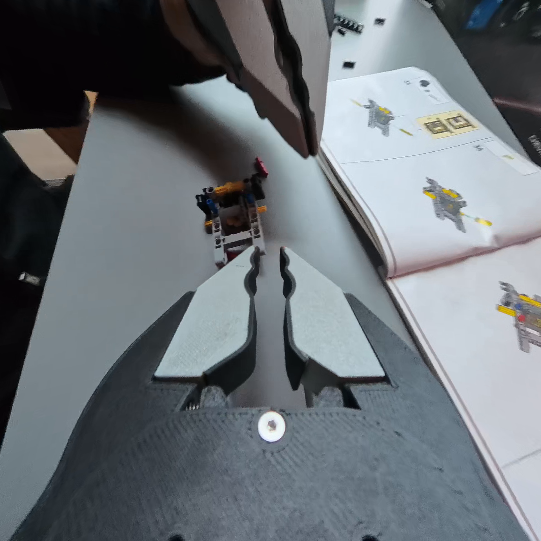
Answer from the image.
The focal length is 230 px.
Input: Range to point (326, 200)? Report lengths in meters.
Output: 0.218 m
Input: Could you estimate how far point (35, 122) is from the camera? Report lengths in meters.
Output: 0.284 m
Input: Let me know the depth of point (56, 257). Report lengths in meters.
Output: 0.189 m
Input: Checking: how far is point (154, 130) from my camera right now? Report lengths in meters.
Output: 0.251 m
Input: Let me know whether point (351, 101) is farther from the camera than 0.1 m. Write 1 for yes and 0 for no.
Output: 1
Input: Can you measure point (64, 193) to point (154, 130)? Report lengths in meters.
Output: 0.212 m
Input: ok so point (240, 423) and point (64, 193), which one is further away from the camera in this shot
Output: point (64, 193)
Input: Estimate the real-world distance between point (56, 257) and point (351, 101). Report lengths in meters.
Output: 0.346 m
